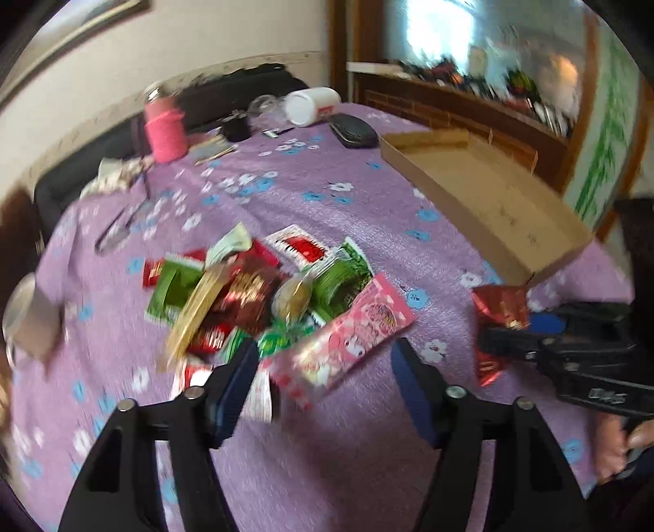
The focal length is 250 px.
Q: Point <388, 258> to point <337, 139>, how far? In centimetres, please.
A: 31.3 cm.
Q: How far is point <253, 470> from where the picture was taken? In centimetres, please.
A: 11.4 cm.
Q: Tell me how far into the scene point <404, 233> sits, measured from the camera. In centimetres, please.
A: 24.3 cm.
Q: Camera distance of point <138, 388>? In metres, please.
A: 0.142 m.
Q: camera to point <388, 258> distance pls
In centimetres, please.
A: 22.1 cm.
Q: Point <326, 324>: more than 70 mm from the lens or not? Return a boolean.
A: True
